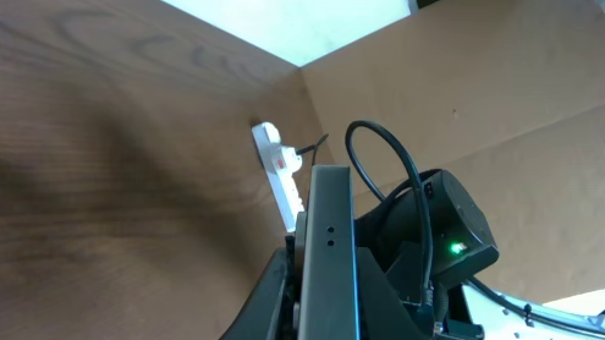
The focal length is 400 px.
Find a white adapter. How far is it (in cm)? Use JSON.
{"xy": [280, 160], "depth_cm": 71.6}
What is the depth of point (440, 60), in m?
1.048
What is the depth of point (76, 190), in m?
0.366
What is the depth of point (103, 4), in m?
0.500
